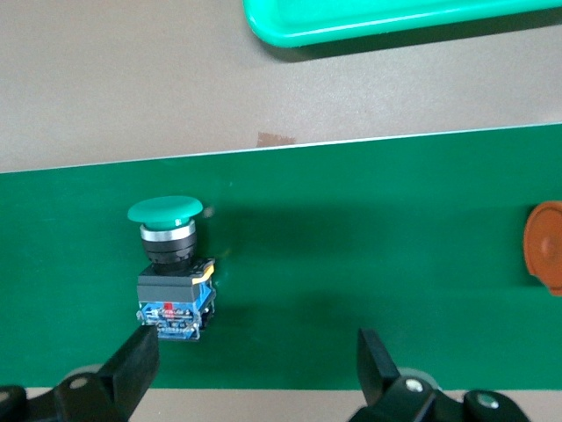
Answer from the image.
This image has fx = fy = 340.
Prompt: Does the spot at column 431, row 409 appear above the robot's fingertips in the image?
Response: Nope.

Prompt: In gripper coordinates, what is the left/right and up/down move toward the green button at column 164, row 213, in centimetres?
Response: Move 5.2 cm left and 5.7 cm up.

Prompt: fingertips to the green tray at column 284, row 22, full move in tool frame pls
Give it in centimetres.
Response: The gripper should go 1.2 cm right, 18.4 cm up and 9.7 cm forward.

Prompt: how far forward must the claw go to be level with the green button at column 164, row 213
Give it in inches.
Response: Estimated 0.9 in.

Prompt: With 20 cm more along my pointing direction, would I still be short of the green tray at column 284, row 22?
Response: Nope.

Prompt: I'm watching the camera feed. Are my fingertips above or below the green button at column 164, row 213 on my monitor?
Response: In the image, the fingertips are below the green button at column 164, row 213.

